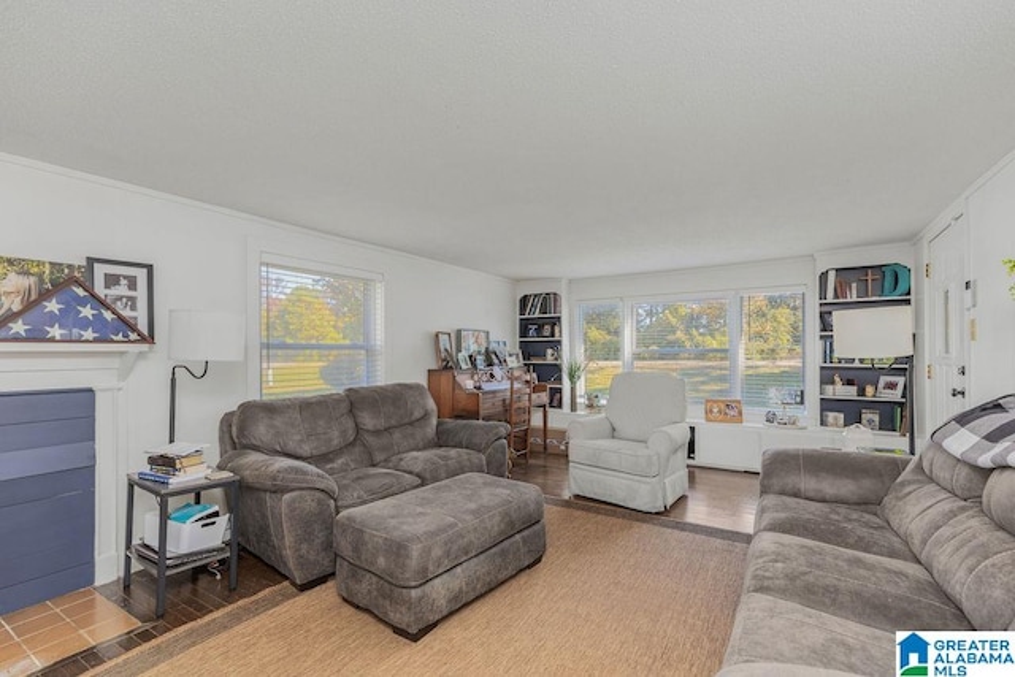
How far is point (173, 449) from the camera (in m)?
2.660
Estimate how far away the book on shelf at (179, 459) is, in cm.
261.5
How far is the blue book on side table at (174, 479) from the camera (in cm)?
256.4
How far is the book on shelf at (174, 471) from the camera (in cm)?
259.8
